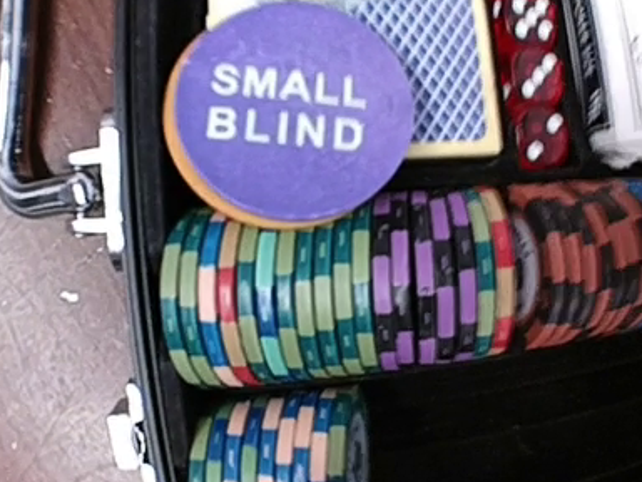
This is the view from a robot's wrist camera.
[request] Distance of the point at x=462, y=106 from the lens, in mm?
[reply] The depth is 124 mm.
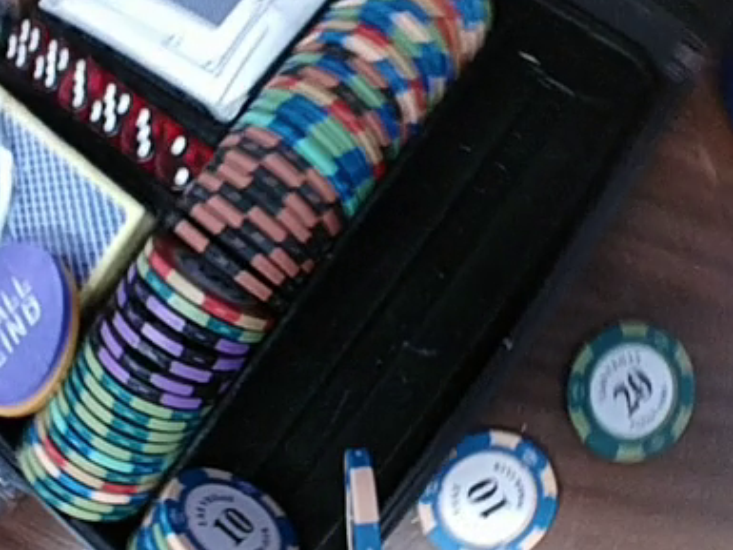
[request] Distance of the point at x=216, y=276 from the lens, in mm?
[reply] The depth is 150 mm.
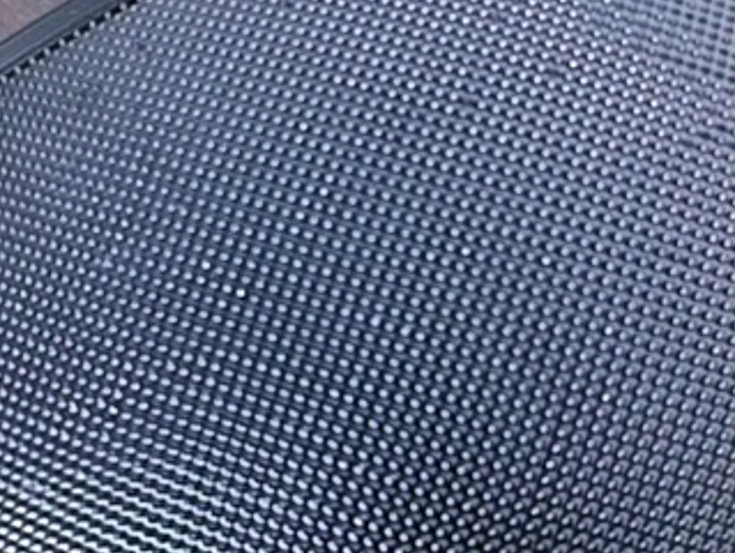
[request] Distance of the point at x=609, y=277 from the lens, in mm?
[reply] The depth is 100 mm.
